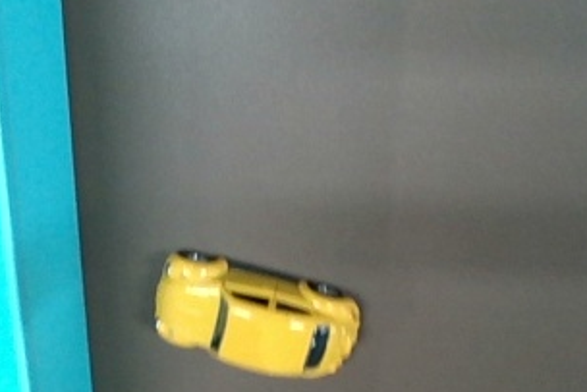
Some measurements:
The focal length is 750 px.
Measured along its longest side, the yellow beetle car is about 10.6 centimeters.
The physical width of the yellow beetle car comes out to 5.2 centimeters.
